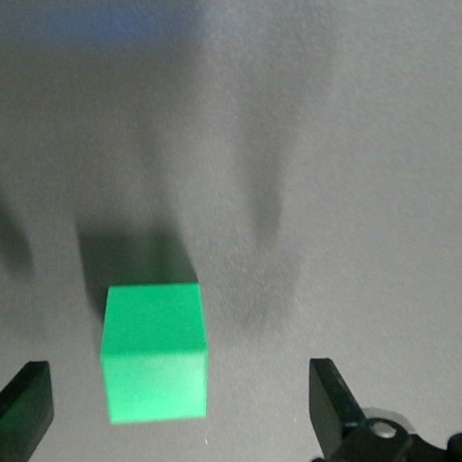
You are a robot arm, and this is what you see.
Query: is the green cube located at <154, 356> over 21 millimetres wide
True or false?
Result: True.
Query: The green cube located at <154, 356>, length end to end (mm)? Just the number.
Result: 46
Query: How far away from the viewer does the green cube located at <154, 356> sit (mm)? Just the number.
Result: 137
